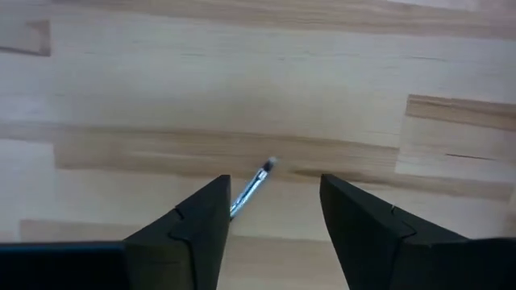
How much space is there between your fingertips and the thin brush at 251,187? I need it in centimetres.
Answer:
3.9 cm
